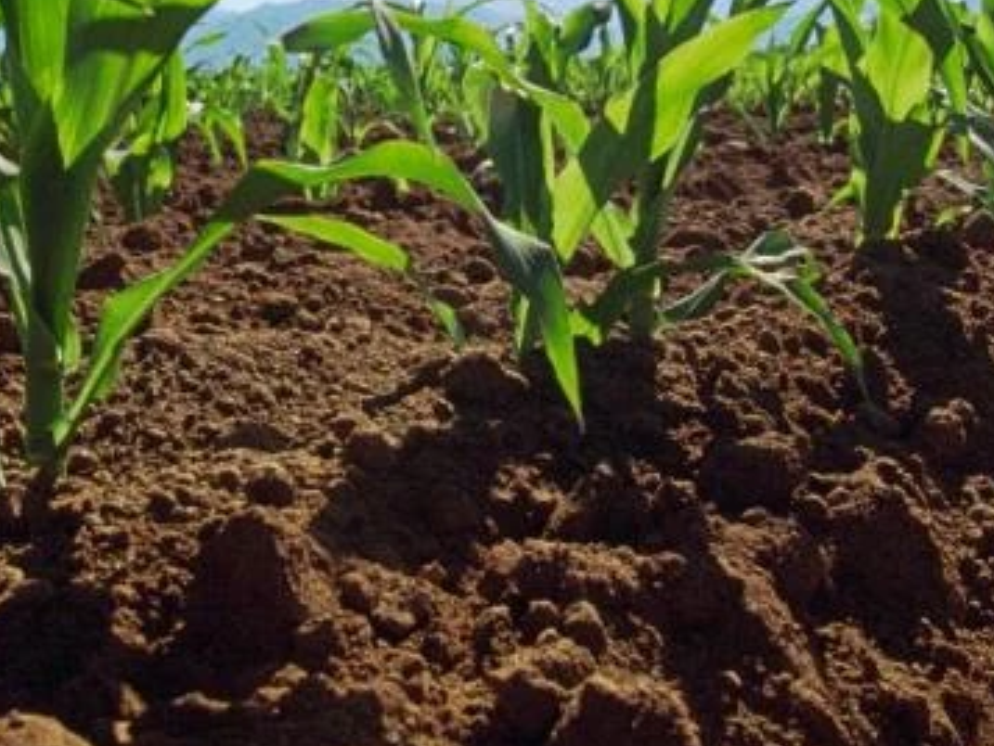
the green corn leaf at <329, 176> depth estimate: 60.3 cm.
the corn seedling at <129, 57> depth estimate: 60.2 cm.
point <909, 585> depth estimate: 66.3 cm.
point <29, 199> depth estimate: 62.2 cm.
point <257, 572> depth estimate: 53.5 cm.
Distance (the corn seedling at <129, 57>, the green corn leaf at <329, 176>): 8.6 cm.
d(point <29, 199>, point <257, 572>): 17.8 cm.
